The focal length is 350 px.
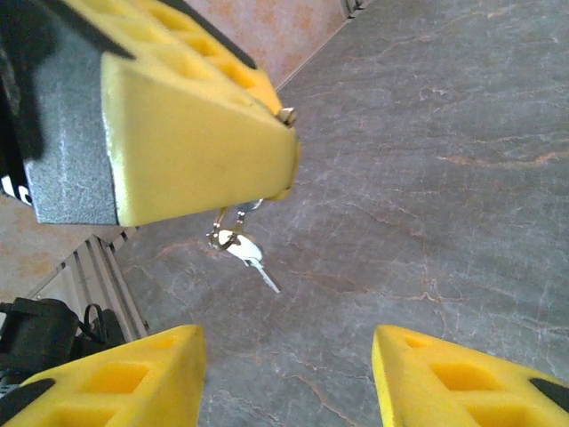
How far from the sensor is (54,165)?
0.077 m

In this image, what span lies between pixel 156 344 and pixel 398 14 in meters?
0.701

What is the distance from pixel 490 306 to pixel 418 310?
5.8cm

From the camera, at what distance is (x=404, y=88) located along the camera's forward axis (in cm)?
49.4

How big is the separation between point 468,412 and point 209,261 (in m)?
0.437

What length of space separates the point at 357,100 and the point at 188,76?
0.489 m

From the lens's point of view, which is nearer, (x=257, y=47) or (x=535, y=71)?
(x=535, y=71)

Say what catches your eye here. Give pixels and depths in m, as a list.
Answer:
- key [286,115]: 0.083 m

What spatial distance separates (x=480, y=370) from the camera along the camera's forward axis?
0.069 m

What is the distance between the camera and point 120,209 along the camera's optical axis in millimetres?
73

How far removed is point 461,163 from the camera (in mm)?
379

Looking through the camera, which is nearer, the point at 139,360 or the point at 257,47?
the point at 139,360

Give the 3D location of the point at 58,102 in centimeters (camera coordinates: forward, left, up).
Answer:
(6.9, 4.6, 2.2)

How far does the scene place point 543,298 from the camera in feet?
0.895

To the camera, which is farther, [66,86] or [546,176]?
[546,176]

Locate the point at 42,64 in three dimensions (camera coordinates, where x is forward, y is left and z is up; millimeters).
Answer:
(67, 48, 28)

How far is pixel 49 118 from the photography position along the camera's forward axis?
0.072m

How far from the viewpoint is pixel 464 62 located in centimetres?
46.9
